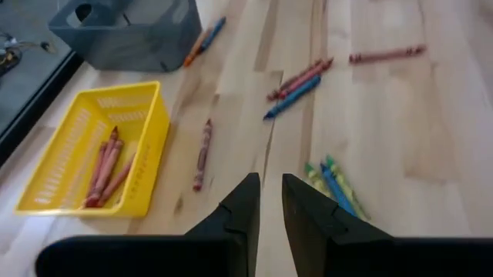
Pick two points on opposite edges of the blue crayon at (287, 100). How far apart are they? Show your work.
Physical span ~ 8.9 cm
Edge pixels: (263, 119), (320, 77)
Apparent span = sqrt((320 - 263)**2 + (119 - 77)**2) = 71 px
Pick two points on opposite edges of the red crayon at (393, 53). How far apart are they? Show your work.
Physical span ~ 9.3 cm
Edge pixels: (349, 60), (425, 49)
Apparent span = sqrt((425 - 349)**2 + (60 - 49)**2) = 77 px
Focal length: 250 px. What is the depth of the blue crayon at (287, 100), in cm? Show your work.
Depth = focal length * physical span / apparent span = 250 * 8.9 / 71 = 31.3 cm
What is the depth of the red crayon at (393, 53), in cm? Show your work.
Depth = focal length * physical span / apparent span = 250 * 9.3 / 77 = 30.2 cm
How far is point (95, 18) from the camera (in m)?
0.431
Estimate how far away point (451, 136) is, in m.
0.244
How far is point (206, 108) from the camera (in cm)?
32.5
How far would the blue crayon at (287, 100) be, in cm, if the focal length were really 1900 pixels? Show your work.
Depth = focal length * physical span / apparent span = 1900 * 8.9 / 71 = 238.2 cm
